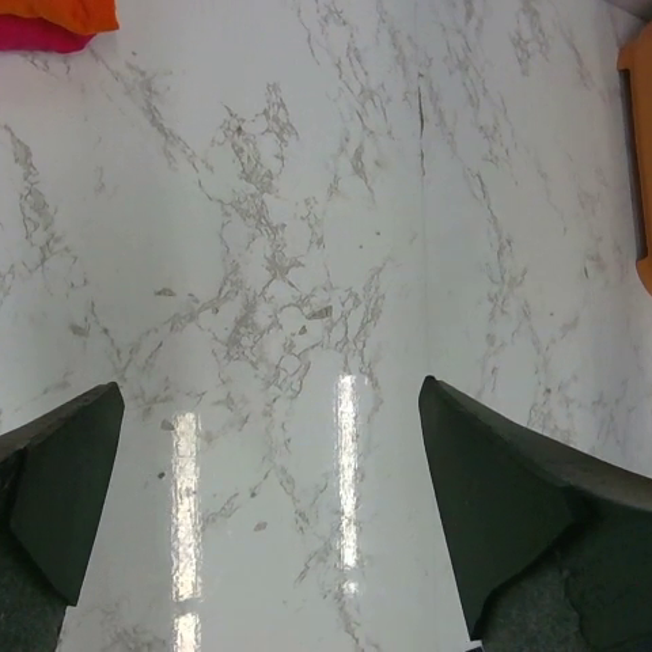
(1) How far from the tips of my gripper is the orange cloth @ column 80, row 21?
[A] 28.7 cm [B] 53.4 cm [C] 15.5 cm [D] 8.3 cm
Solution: [A]
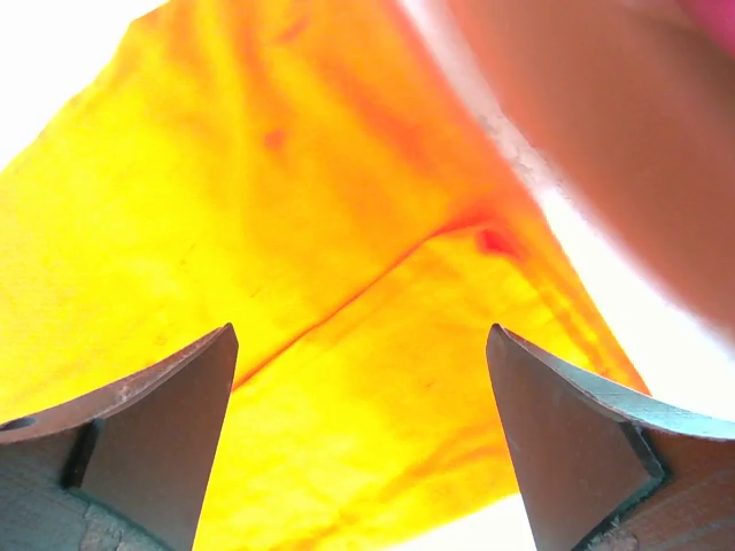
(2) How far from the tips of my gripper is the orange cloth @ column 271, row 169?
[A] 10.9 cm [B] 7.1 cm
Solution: [A]
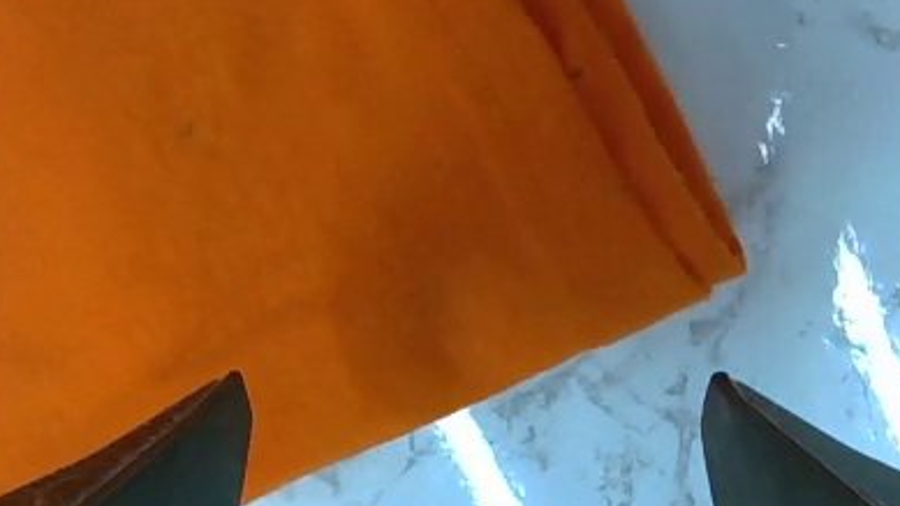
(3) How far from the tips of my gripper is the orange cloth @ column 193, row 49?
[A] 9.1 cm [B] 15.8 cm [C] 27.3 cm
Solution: [A]
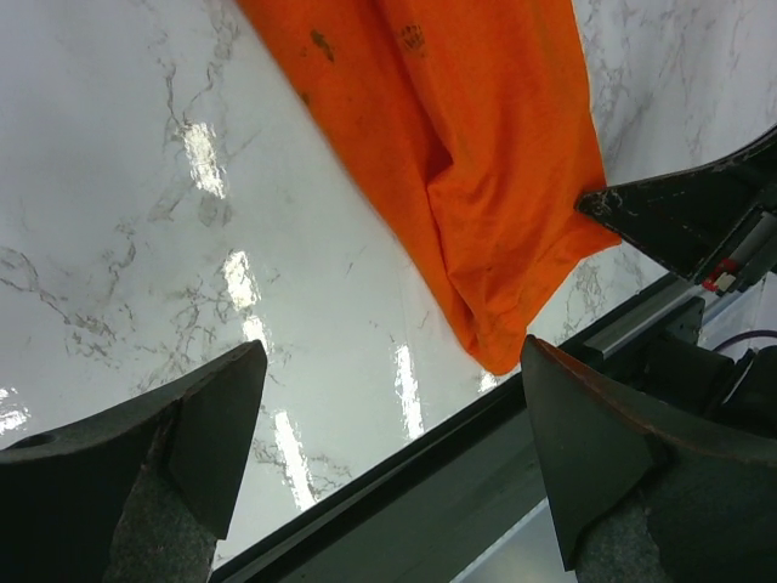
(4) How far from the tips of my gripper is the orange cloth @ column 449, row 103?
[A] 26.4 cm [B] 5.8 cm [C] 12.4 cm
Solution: [C]
